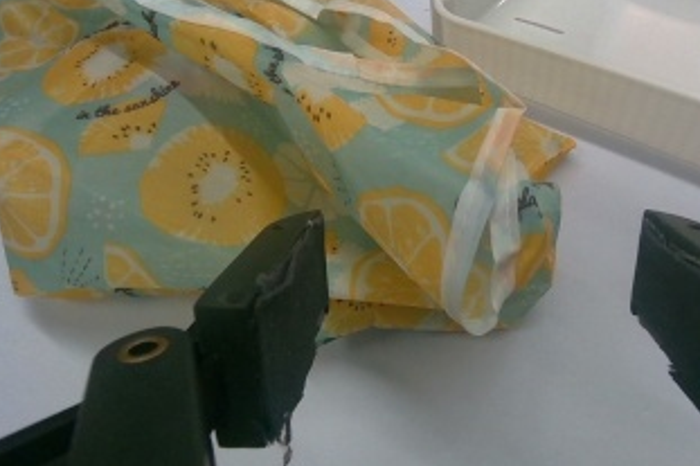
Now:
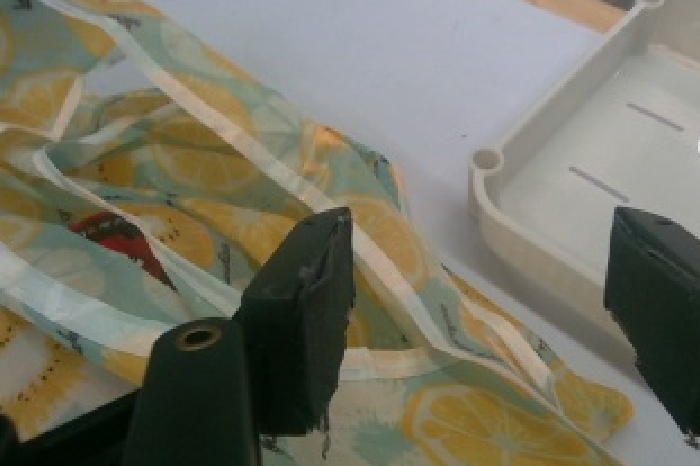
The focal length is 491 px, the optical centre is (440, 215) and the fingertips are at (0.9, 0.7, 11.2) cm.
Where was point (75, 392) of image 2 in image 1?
[147, 74]
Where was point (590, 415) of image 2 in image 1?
[540, 141]
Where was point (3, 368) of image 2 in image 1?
[93, 64]
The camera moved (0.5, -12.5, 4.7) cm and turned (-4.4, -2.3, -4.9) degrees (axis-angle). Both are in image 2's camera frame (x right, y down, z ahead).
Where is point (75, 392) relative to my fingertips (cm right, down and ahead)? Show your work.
Match in image 1: (147, 74)
Lens distortion: small
With the camera's turn undone = (147, 74) rotated by (4.4, 2.3, 4.9) degrees = (180, 12)
Disparity in y = 12 - 392 = -380 px
Pixels from centre = 12 - 215 = -203 px
Depth = (focal length * move down - pixels from centre * move ahead) / disparity = (491 * (-12.5) - (-203) * 4.7) / (-380) = (-6137.5 - (-954.1)) / (-380) = -5183.4 / (-380) = 13.6 cm
Right of the camera = (x - centre x) * depth / focal length = (75 - 440) * 13.6 / 491 = -10.1 cm
Down from the camera = (y - centre y) * depth / focal length = (392 - 215) * 13.6 / 491 = 4.9 cm
Offset = (right, down, depth) - fingertips = (-10.1, 4.9, 13.6) - (0.9, 0.7, 11.2) = (-11.0, 4.2, 2.4) cm
Would closing now pinch that exact spot? no
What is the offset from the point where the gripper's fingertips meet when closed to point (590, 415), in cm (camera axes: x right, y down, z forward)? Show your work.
Match in image 1: (540, 141)
Lens distortion: small
With the camera's turn undone = (540, 141) rotated by (4.4, 2.3, 4.9) degrees = (570, 111)
Disparity in y = 111 - 415 = -304 px
Pixels from centre = 111 - 215 = -104 px
Depth = (focal length * move down - pixels from centre * move ahead) / disparity = (491 * (-12.5) - (-104) * 4.7) / (-304) = (-6137.5 - (-488.8)) / (-304) = -5648.7 / (-304) = 18.6 cm
Right of the camera = (x - centre x) * depth / focal length = (590 - 440) * 18.6 / 491 = 5.7 cm
Down from the camera = (y - centre y) * depth / focal length = (415 - 215) * 18.6 / 491 = 7.6 cm
Offset = (right, down, depth) - fingertips = (5.7, 7.6, 18.6) - (0.9, 0.7, 11.2) = (4.8, 6.9, 7.4) cm
Would closing now pinch that exact spot? no
